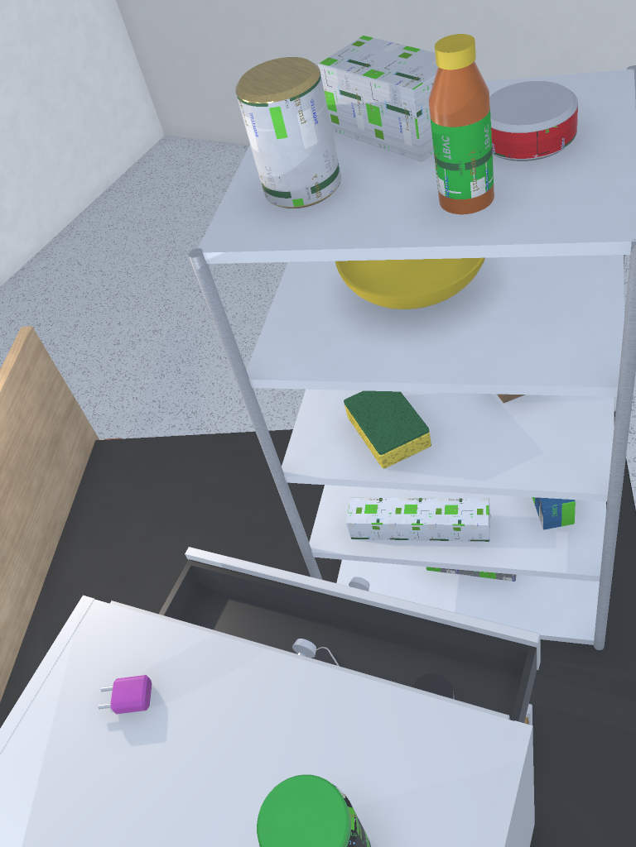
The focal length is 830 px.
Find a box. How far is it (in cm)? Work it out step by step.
Position in the image: (382, 95)
Opposite edges: (367, 142), (391, 42)
Apparent size = sqrt((391 - 367)^2 + (142 - 42)^2) = 103 px
Actual size: about 9.3 cm
Depth = focal length * actual size / apparent size = 830 * 9.3 / 103 = 74.9 cm
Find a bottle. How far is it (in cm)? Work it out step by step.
Position in the image: (461, 128)
Opposite edges: (454, 35), (466, 213)
Apparent size = sqrt((466 - 454)^2 + (213 - 35)^2) = 178 px
Actual size: about 14.0 cm
Depth = focal length * actual size / apparent size = 830 * 14.0 / 178 = 65.3 cm
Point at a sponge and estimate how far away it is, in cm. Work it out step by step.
Position in the image: (387, 425)
Opposite edges: (362, 439), (412, 406)
Apparent size = sqrt((412 - 362)^2 + (439 - 406)^2) = 60 px
Actual size: about 7.0 cm
Depth = focal length * actual size / apparent size = 830 * 7.0 / 60 = 96.8 cm
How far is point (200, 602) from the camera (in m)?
1.156
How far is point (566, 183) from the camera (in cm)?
70.8
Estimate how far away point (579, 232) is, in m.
0.661
